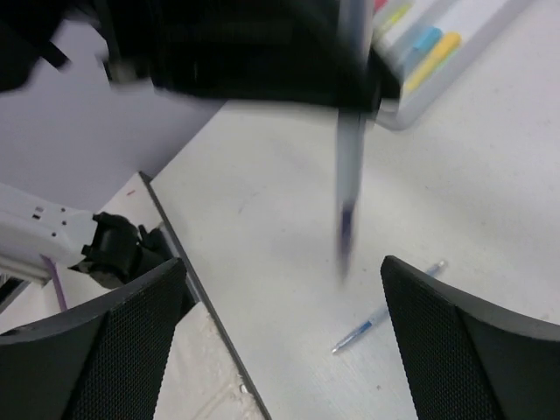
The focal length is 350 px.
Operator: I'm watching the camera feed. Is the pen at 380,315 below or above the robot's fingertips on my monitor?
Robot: In the photo, the pen at 380,315 is below the robot's fingertips.
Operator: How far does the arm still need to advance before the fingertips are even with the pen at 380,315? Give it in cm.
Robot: Counting only the direction the gripper points, the pen at 380,315 is ahead of the jaw tips by 7.0 cm.
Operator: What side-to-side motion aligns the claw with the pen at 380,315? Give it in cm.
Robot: For the fingers to line up with the pen at 380,315, the hand should shift 10.0 cm to the right.
